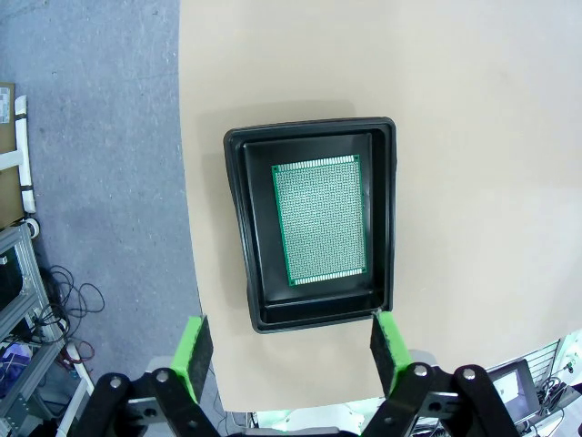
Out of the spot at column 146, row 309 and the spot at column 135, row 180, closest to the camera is the spot at column 135, row 180.
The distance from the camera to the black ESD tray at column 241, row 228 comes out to 262 mm.
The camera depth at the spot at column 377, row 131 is 257 mm.
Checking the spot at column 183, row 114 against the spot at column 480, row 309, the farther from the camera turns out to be the spot at column 480, row 309.
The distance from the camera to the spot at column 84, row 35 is 906 mm.
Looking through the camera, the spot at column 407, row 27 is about 255 mm away.
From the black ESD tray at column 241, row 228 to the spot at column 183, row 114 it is 111 mm.
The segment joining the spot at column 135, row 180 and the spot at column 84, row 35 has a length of 620 mm.
